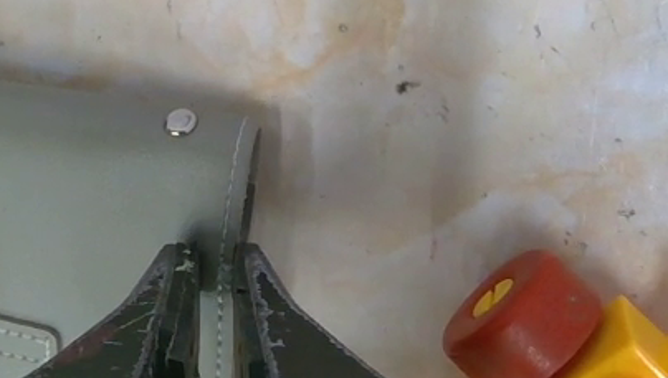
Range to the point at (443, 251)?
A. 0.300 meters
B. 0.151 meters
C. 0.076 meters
B.
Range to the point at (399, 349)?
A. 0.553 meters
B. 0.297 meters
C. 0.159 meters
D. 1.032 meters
C.
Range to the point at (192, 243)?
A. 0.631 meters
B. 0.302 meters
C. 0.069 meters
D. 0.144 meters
D.
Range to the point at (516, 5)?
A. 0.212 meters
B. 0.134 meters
B.
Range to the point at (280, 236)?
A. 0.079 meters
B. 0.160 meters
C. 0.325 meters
B.
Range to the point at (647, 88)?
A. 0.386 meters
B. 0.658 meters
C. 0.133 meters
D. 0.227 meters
C.
